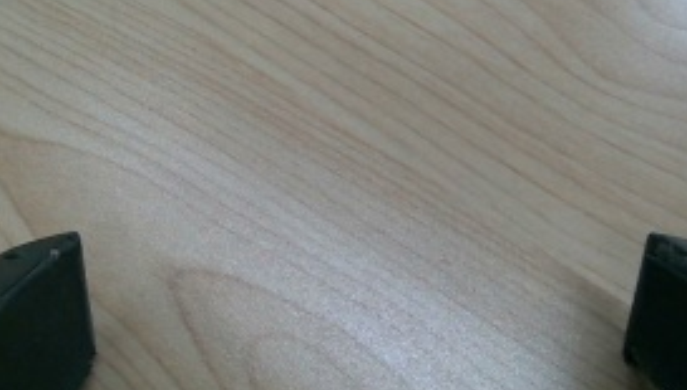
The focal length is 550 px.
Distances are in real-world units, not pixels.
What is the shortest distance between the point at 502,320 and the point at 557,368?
0.01 m

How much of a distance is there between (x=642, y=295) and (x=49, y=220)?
10.5 cm

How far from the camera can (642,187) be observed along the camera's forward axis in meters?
0.12

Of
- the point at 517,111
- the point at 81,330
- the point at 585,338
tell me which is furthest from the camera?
the point at 517,111

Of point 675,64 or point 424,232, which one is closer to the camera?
point 424,232

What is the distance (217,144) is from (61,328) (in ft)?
0.17

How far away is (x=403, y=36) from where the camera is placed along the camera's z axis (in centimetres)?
13.2

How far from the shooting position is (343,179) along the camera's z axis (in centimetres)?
11.3

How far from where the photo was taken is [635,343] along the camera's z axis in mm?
92

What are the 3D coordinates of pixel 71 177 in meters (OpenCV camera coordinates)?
(-0.056, -0.004, 0.109)

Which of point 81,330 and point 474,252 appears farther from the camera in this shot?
point 474,252

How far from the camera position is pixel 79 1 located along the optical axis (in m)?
0.13

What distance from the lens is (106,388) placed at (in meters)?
0.09

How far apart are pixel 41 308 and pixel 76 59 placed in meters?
0.08

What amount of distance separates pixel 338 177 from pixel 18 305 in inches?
2.55

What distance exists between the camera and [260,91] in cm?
12.2

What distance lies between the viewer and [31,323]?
65mm

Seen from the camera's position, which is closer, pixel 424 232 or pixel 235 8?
pixel 424 232

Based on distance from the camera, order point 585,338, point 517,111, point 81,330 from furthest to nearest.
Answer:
1. point 517,111
2. point 585,338
3. point 81,330

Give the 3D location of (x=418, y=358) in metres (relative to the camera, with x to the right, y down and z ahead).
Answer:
(0.013, 0.029, 0.096)

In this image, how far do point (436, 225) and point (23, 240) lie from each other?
0.08 metres

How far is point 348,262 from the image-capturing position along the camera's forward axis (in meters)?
0.10

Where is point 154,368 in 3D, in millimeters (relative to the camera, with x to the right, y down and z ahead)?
(-33, 30, 92)
